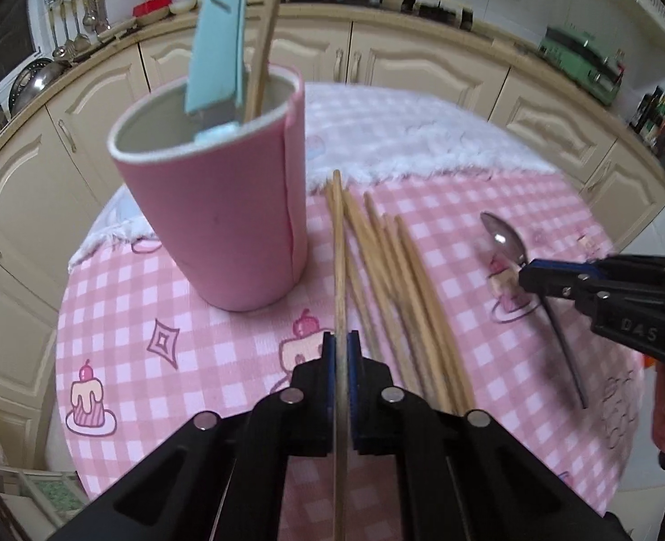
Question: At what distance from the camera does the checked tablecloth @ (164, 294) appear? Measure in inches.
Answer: Roughly 6.1 inches.

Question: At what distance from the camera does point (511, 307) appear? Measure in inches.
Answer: Roughly 6.5 inches.

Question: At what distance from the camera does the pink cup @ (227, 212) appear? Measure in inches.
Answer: Roughly 3.5 inches.

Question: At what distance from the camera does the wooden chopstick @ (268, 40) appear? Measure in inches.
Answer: Roughly 3.7 inches.

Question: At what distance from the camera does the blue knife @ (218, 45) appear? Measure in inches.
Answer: Roughly 3.6 inches.

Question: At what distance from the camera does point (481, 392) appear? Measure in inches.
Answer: Roughly 5.3 inches.

